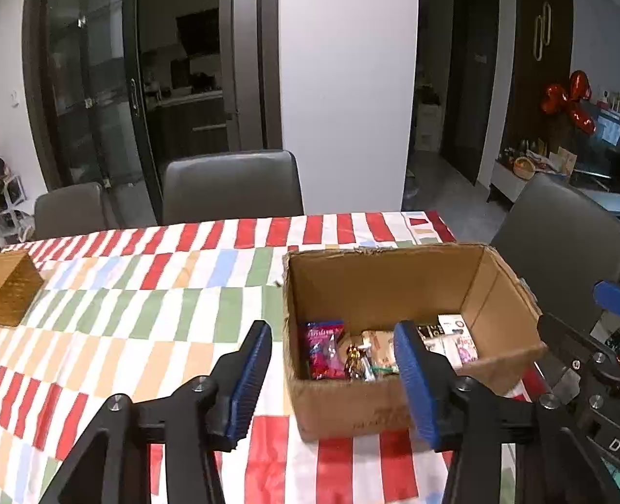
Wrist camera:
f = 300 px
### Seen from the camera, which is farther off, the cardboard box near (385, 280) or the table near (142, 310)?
the table

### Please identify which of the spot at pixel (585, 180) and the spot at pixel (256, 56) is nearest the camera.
the spot at pixel (256, 56)

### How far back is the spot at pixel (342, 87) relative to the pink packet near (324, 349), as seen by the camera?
81.1 cm

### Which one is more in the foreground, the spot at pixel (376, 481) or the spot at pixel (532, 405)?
the spot at pixel (532, 405)

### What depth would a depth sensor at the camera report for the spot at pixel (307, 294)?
33.0 cm

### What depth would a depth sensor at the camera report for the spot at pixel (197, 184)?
72.9 cm

